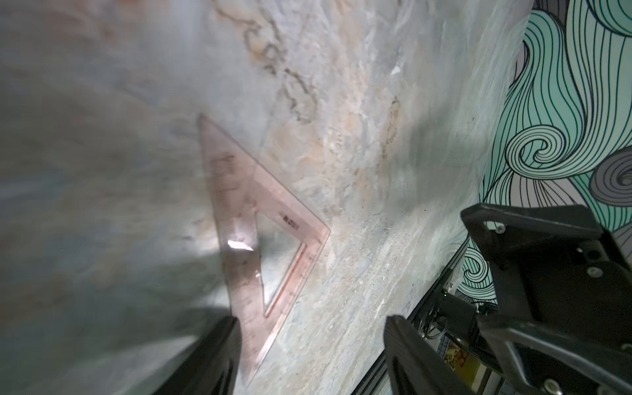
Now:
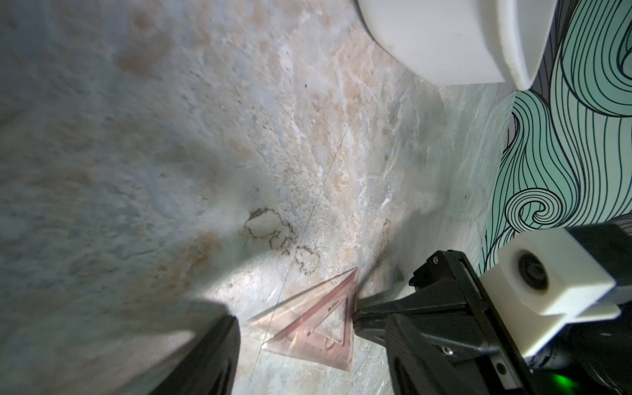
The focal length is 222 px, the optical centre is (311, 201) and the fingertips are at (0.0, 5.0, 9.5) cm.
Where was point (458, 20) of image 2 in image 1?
out of view
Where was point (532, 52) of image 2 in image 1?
out of view
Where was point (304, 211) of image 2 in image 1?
[295, 14]
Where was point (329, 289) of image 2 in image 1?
[329, 162]
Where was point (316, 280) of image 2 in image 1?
[312, 138]
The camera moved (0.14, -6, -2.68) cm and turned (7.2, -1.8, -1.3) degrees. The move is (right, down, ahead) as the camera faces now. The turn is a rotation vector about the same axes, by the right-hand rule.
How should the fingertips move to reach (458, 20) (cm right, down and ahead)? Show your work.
Match in image 1: out of view, so can't triangulate
Estimated depth: about 9.0 cm
Right of the camera: about 6.0 cm
Down from the camera: about -6.9 cm
From the fingertips = (right, down, depth) - fingertips = (6.0, -6.9, 9.0) - (0.0, 5.0, 9.5) = (6.0, -11.9, -0.5) cm
Would closing now pinch that exact spot? no
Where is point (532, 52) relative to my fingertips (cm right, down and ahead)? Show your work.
Match in image 1: out of view, so can't triangulate
Estimated depth: about 15.5 cm
Right of the camera: about 15.5 cm
Down from the camera: about -9.8 cm
From the fingertips = (right, down, depth) - fingertips = (15.5, -9.8, 15.5) - (0.0, 5.0, 9.5) = (15.5, -14.8, 6.0) cm
Would closing now pinch that exact spot? no
